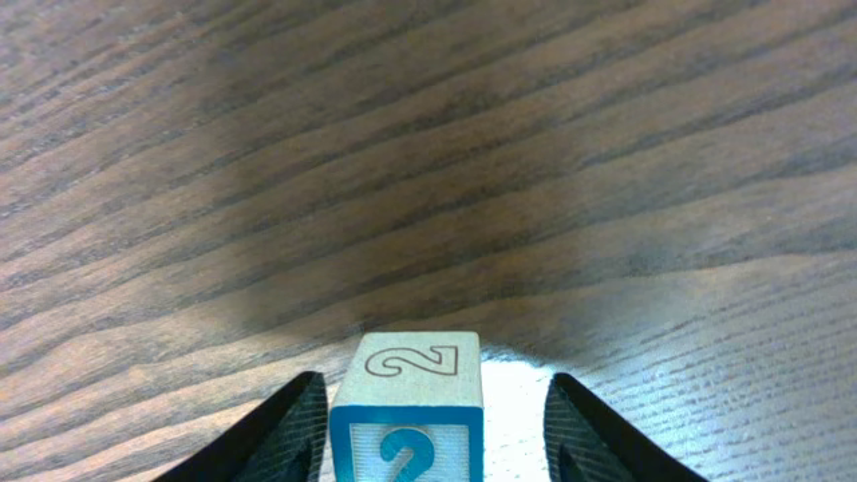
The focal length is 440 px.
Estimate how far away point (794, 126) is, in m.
0.092
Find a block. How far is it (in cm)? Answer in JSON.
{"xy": [406, 414], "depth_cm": 7.9}
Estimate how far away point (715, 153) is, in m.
0.095
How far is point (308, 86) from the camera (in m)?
0.098
